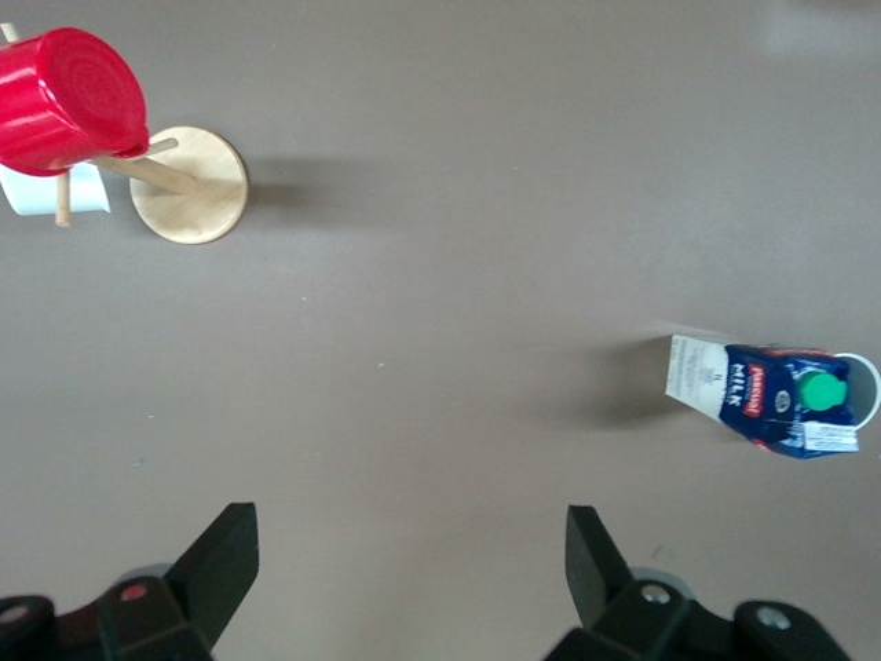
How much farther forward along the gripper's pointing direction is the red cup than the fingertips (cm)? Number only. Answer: 14.1
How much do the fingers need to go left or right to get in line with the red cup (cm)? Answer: 19.4 to the left
